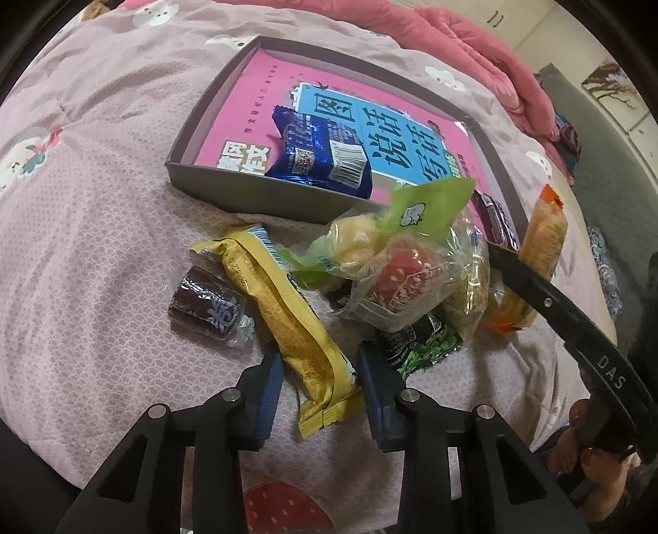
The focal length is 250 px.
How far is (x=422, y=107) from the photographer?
252 millimetres

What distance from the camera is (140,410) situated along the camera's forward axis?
0.083 meters

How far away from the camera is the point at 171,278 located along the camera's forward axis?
0.105 m

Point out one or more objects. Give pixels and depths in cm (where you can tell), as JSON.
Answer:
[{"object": "small dark clear-wrapped sweet", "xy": [206, 308]}, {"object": "blue foil pack", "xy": [321, 156], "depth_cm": 12.6}, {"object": "yellow foil-wrapped bar", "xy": [288, 312], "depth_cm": 10.1}]

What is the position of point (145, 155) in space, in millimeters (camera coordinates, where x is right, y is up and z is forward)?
(-112, 79, 115)

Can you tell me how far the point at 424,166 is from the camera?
0.660ft

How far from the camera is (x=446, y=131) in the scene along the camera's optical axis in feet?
0.825

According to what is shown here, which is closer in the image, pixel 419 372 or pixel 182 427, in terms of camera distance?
pixel 182 427

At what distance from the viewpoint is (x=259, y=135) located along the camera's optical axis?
0.151 metres

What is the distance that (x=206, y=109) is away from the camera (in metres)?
0.122

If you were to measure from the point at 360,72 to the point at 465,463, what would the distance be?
34.2 cm

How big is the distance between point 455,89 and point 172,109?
46.5 cm

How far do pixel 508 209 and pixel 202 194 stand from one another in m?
0.291

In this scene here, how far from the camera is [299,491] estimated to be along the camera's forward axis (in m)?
0.096

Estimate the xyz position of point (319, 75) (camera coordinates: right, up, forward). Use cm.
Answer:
(-0.5, 22.1, 20.7)

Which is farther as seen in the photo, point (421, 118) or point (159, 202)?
point (421, 118)

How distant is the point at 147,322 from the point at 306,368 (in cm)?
7.7

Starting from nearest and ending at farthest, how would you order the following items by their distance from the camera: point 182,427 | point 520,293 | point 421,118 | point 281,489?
point 182,427, point 281,489, point 520,293, point 421,118
